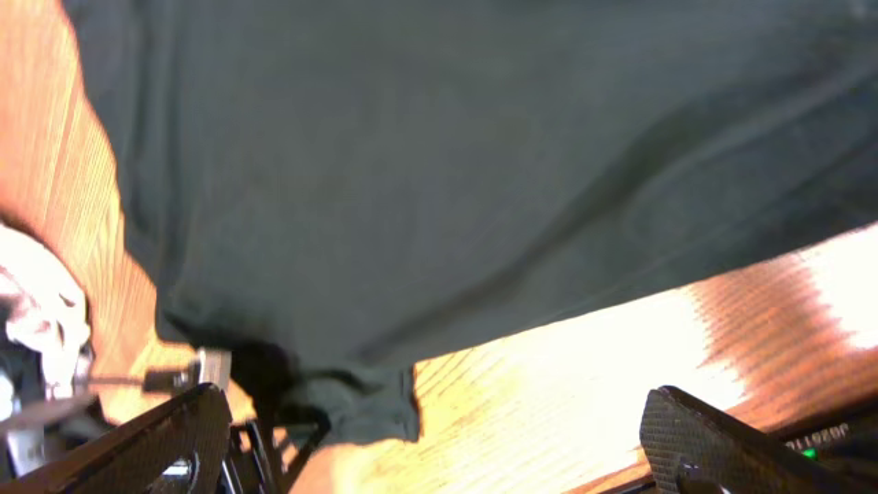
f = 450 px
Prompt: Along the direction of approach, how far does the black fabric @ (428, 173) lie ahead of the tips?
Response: 216mm

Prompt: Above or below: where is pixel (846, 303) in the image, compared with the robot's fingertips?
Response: above

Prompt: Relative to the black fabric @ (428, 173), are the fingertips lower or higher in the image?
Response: lower

